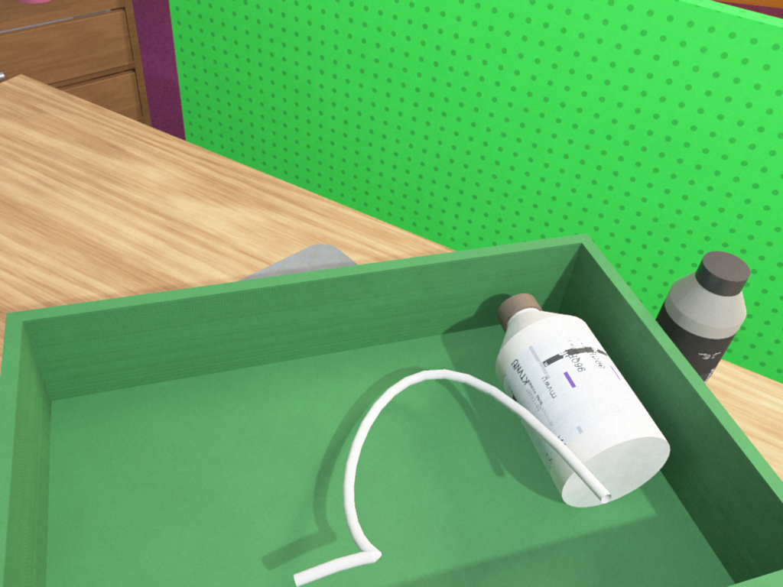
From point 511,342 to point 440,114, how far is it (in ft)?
1.445

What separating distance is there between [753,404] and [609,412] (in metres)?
0.174

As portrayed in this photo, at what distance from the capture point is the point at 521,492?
0.440 meters

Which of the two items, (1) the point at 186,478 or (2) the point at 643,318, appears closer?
(1) the point at 186,478

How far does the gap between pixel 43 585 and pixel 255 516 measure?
0.366 feet

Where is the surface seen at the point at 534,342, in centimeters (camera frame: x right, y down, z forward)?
(8.9, 3.0, 44.8)

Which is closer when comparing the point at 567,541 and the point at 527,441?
the point at 567,541

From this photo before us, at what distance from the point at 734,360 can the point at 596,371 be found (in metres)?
0.483

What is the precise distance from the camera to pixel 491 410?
0.484 m

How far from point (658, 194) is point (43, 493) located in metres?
0.628

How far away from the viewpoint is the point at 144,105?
1290mm

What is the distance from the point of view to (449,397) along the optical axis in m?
0.490

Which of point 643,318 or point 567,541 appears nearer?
point 567,541

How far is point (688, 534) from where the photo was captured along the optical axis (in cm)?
42.9

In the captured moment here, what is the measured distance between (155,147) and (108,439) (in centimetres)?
33.8

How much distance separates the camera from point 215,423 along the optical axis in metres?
0.458

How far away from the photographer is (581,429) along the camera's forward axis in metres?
0.403

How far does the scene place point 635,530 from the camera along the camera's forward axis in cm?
42.8

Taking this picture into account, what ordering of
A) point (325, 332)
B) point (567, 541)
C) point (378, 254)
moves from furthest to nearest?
point (378, 254) > point (325, 332) > point (567, 541)

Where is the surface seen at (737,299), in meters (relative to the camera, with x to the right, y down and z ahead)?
(0.222, 0.004, 0.463)

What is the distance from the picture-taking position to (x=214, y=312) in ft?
1.479

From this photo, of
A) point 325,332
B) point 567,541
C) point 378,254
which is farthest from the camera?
point 378,254

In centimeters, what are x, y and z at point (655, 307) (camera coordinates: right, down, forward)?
(30.6, 1.6, 83.7)
